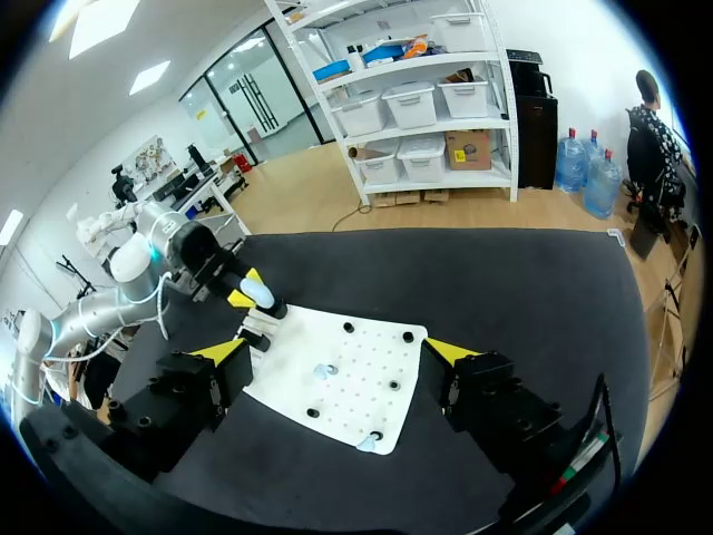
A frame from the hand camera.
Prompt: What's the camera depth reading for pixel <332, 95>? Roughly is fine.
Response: 1.6 m.

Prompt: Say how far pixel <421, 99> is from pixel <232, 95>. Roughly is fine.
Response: 3.8 m.

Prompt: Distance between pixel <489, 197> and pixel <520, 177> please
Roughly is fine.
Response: 0.3 m.

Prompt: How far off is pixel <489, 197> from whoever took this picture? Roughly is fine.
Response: 1.4 m.

